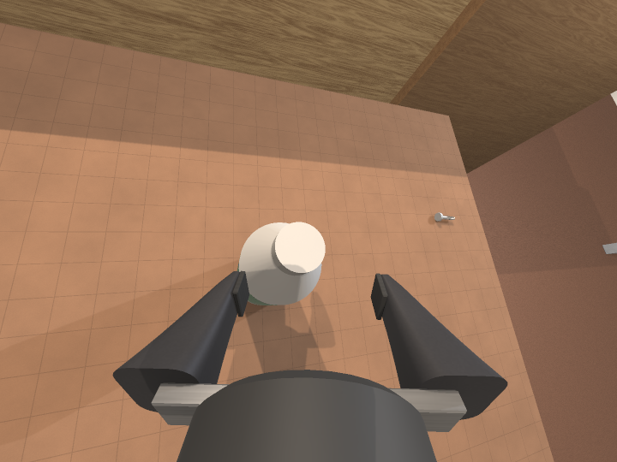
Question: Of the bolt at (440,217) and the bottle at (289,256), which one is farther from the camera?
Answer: The bolt.

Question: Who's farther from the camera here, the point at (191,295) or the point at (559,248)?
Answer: The point at (559,248).

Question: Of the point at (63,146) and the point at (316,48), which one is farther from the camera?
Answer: The point at (316,48).

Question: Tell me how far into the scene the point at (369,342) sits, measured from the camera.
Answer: 12.0 in.

